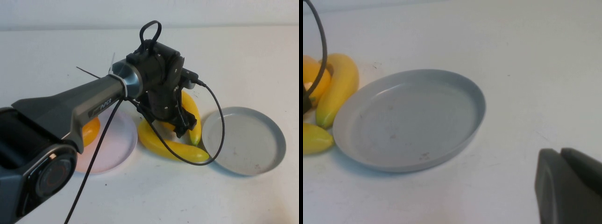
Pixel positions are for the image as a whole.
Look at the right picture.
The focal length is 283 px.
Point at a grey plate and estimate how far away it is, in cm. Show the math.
Pixel: (411, 121)
Endpoints: (334, 140), (485, 102)
Size in pixels = sqrt((485 - 334)**2 + (140 - 102)**2) = 156 px
Actual size ~ 18.8 cm
Distance = focal length * actual size / size in pixels = 283 * 18.8 / 156 = 34.1 cm
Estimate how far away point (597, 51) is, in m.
0.452
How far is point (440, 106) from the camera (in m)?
0.379
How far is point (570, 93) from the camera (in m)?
0.376
